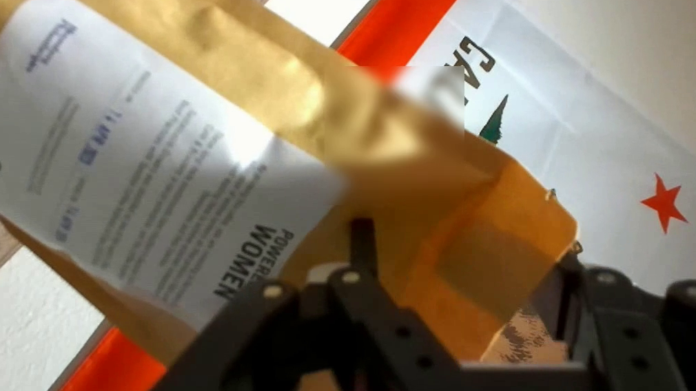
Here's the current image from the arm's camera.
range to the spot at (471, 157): 0.17 meters
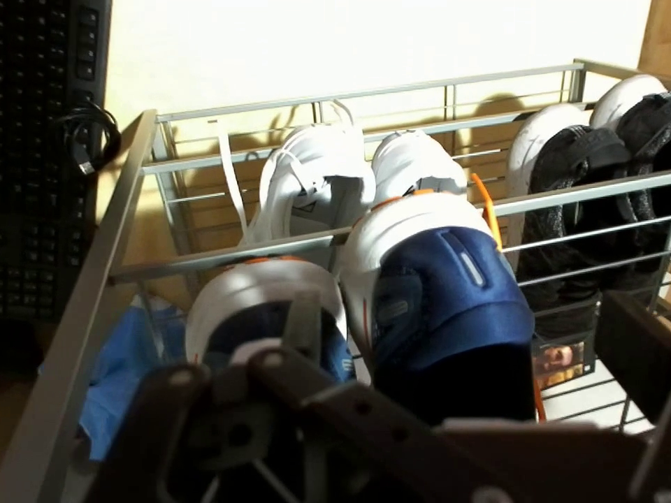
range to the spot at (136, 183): 0.43 meters
